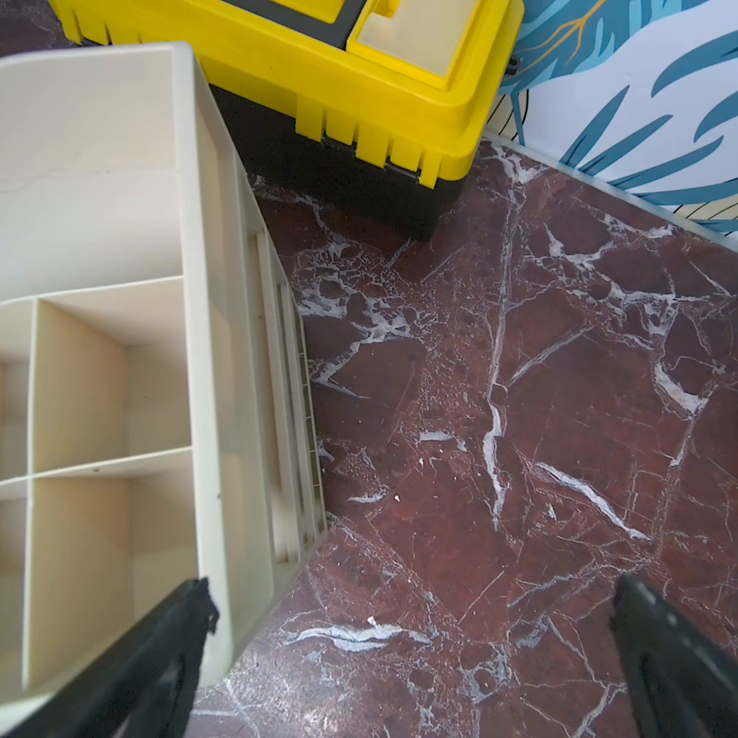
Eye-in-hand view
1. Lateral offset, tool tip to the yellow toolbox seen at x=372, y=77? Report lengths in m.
Something like 0.030 m to the left.
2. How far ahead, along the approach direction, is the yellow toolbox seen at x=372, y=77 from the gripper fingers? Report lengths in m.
The yellow toolbox seen at x=372, y=77 is 0.287 m ahead.
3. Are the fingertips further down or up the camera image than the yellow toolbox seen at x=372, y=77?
In the camera image, the fingertips appear further down.
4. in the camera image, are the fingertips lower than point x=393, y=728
No.
